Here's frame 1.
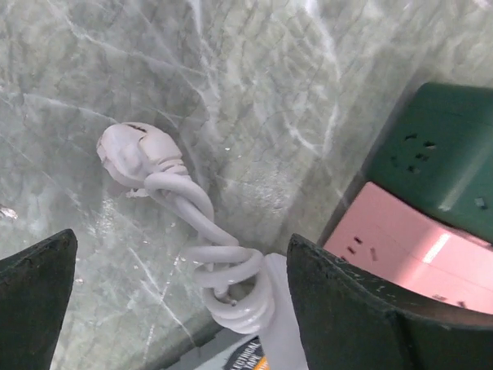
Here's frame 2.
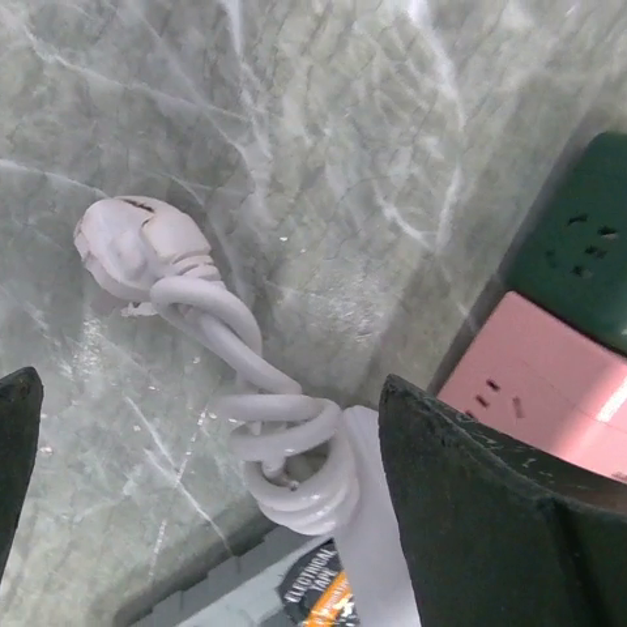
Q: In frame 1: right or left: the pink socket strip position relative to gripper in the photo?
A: right
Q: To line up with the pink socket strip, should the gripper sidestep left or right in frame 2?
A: right
